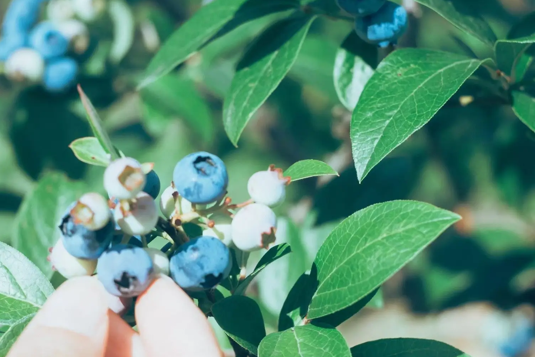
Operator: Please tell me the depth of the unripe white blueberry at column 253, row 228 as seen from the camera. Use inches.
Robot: It's 8.9 inches away.
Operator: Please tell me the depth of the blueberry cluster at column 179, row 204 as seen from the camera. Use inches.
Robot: It's 9.3 inches away.
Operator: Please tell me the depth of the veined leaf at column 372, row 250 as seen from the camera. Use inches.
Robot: It's 8.6 inches away.
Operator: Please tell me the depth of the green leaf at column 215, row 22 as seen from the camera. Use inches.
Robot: It's 11.3 inches away.
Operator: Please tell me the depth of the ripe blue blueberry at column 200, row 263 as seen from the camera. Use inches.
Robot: It's 8.6 inches away.
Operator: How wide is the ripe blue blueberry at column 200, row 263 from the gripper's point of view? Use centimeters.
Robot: Probably around 1.4 centimeters.
